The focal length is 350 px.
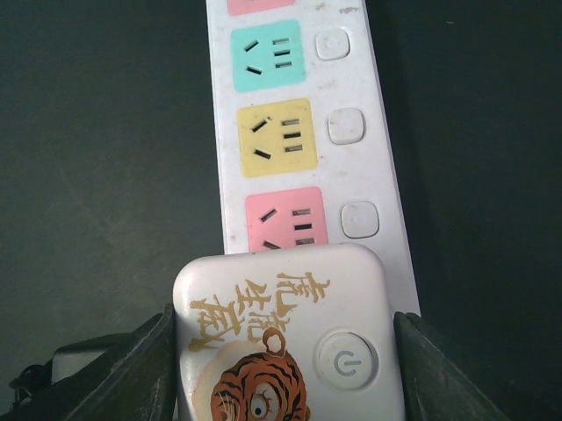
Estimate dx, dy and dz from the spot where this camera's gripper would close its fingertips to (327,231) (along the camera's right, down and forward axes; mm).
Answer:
(19, -25, 50)

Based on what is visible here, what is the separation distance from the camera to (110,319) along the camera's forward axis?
18.0 cm

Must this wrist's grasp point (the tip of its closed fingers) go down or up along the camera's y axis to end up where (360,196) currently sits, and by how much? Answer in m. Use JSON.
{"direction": "up", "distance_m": 0.040}

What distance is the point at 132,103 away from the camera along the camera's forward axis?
0.20 m

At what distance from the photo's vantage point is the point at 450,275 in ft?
0.53

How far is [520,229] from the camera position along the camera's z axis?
0.16 metres

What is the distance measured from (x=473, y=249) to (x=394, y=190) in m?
0.05

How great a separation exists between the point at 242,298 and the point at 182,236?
4.09 inches

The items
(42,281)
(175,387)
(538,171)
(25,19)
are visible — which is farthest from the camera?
(25,19)

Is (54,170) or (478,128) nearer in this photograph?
(478,128)

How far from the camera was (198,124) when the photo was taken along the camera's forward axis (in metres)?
0.19

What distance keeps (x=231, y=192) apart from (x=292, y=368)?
0.289 ft

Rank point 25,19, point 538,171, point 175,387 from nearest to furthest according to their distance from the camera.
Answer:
point 175,387 → point 538,171 → point 25,19

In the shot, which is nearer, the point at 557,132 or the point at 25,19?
the point at 557,132

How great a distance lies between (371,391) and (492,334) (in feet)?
0.35

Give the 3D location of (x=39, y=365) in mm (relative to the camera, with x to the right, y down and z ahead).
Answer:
(-122, 78, 173)

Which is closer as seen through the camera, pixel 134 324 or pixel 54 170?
pixel 134 324

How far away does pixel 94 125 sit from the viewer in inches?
7.93

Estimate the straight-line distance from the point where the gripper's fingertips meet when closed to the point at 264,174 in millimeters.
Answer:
77

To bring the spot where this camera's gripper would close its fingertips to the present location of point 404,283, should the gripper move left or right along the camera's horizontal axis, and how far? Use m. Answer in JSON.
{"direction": "right", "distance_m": 0.050}

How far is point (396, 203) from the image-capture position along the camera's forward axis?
146 mm

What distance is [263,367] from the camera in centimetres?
8.4

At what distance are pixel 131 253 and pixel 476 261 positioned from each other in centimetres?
17.5

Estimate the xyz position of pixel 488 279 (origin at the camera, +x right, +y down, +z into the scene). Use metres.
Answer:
(0.099, 0.032, 0.160)

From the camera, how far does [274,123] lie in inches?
6.21

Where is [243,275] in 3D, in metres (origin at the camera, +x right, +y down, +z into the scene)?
(-0.009, 0.017, 0.089)

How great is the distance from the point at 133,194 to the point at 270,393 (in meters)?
0.14
